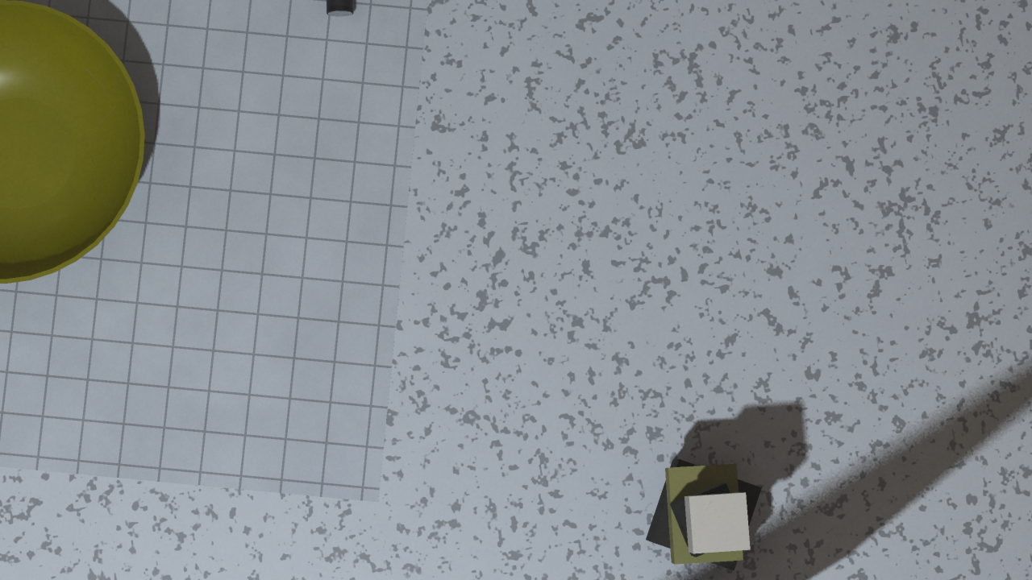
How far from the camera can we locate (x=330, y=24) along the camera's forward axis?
145.3 cm

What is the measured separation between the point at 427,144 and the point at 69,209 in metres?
0.245

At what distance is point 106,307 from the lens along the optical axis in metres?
1.435

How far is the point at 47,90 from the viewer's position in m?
1.443

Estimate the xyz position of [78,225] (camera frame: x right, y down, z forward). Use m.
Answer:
(-0.292, -0.043, 1.422)

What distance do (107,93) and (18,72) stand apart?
0.067m

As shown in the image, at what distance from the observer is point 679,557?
4.387 ft

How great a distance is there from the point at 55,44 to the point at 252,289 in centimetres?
21.0

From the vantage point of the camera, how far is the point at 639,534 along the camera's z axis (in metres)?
1.422

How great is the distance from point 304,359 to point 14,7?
0.985 ft

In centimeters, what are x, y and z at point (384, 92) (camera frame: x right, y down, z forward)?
(-8.9, -13.5, 144.9)

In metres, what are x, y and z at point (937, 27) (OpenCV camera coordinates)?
(0.288, -0.179, 1.454)

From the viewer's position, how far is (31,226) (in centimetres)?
143.3

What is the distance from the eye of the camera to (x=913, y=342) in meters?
1.435

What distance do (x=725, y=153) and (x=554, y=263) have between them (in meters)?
0.138

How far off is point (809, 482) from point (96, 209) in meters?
0.510

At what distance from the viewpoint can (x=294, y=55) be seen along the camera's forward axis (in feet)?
4.760

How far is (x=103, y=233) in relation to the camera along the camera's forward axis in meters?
1.384
